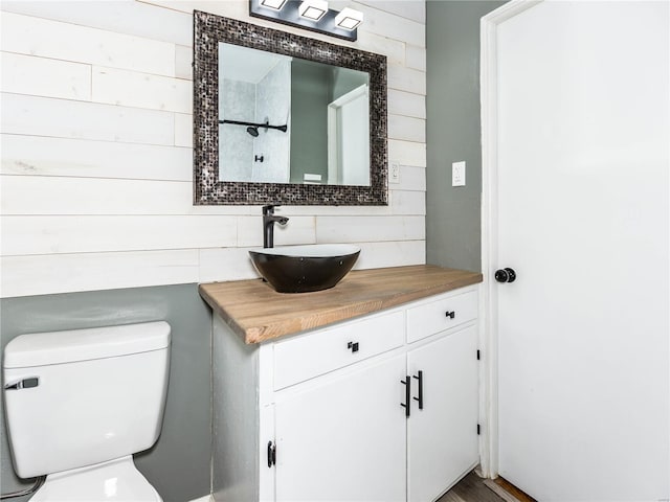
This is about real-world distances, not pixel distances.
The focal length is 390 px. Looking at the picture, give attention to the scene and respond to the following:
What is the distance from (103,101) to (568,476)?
2142 millimetres

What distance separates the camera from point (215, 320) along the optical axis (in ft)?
4.86

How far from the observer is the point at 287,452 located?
1.06 m

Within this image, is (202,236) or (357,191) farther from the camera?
(357,191)

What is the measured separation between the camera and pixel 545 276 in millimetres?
1534

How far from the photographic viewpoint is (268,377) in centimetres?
101

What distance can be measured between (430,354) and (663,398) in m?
0.71

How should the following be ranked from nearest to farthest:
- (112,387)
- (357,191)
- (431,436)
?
(112,387) < (431,436) < (357,191)

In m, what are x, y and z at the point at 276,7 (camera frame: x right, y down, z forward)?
(-0.23, -0.97, 1.57)

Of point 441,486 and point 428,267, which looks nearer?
point 441,486

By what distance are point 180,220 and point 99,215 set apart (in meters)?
0.26

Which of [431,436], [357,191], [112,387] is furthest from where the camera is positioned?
[357,191]

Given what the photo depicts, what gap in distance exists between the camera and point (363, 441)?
1239 millimetres

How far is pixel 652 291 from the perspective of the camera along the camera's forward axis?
1.24m

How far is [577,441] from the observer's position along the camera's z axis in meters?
1.45

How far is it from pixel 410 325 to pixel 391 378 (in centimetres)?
19

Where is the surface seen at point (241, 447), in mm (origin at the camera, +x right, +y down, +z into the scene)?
(-279, 584, 1169)

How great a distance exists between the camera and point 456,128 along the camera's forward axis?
6.09 ft

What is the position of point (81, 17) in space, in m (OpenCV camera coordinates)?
(-0.83, -0.77, 1.29)

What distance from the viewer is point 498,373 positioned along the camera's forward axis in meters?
1.72

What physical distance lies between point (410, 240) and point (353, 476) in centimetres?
115

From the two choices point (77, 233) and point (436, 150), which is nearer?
point (77, 233)

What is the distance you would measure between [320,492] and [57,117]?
1.42 metres
